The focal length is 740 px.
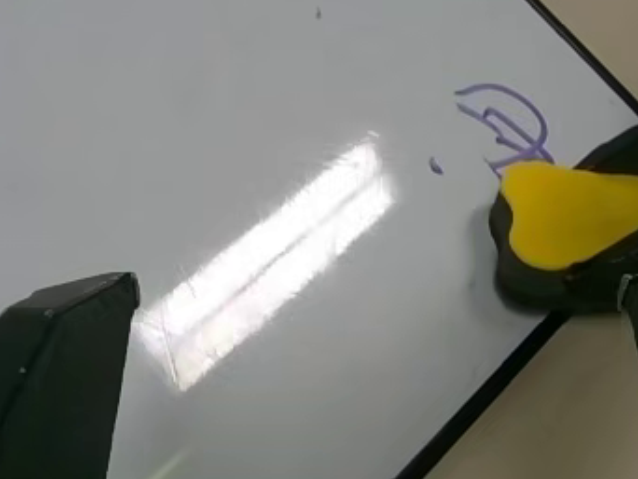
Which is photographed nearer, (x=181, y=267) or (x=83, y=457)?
(x=83, y=457)

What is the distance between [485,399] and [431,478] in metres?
0.025

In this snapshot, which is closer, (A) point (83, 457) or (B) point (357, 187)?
(A) point (83, 457)

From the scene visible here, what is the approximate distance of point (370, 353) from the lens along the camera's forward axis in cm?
18.5

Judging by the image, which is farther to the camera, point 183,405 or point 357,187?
point 357,187

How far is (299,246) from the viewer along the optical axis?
7.54 inches

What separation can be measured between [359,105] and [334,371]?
0.277 ft

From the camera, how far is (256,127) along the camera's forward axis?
20.4 centimetres

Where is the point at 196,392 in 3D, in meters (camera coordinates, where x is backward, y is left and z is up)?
(-0.167, 0.028, -0.035)

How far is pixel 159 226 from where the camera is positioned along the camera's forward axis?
181 millimetres

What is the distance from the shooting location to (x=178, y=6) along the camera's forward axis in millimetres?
214

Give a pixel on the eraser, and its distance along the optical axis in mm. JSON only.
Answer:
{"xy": [596, 205], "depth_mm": 193}

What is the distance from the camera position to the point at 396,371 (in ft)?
0.608

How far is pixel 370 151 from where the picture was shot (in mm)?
214

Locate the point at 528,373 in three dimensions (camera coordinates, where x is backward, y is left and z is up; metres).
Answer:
(-0.214, -0.062, -0.040)

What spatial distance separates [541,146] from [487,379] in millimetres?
88

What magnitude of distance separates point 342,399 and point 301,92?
92 millimetres

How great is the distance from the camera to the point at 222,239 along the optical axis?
0.609ft
